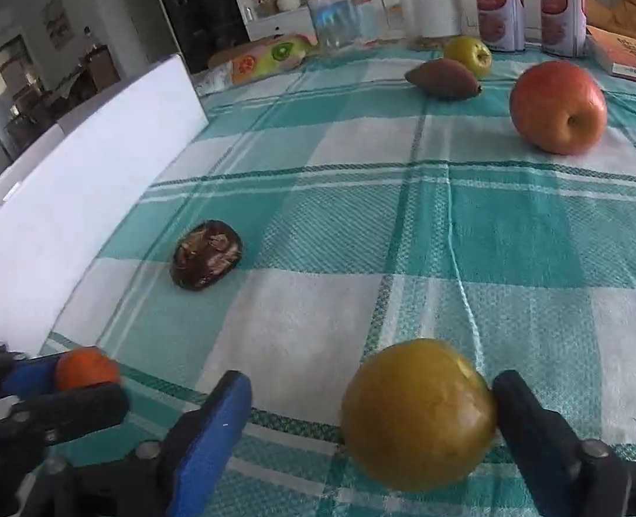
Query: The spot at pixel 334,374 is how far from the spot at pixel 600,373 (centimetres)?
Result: I'd say 11 cm.
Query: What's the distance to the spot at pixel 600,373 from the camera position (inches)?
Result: Around 4 in.
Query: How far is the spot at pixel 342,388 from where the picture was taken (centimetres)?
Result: 14 cm.
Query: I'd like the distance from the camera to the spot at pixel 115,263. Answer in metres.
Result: 0.26 m, roughly.
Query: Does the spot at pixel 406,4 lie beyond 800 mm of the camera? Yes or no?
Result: No.
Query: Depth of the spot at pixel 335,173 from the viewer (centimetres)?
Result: Its depth is about 25 cm.
